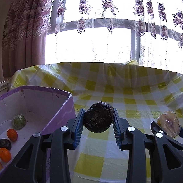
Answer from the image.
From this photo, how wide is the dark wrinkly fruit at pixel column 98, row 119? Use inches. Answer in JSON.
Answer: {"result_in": 1.6}
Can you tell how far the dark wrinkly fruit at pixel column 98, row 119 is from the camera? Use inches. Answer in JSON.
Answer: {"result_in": 4.3}
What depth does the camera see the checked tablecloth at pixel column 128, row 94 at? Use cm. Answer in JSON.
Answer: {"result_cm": 53.2}
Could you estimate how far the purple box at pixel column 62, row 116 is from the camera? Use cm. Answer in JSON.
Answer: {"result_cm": 16.1}
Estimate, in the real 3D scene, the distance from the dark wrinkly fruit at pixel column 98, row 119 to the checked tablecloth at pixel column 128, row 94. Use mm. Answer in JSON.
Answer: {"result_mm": 458}
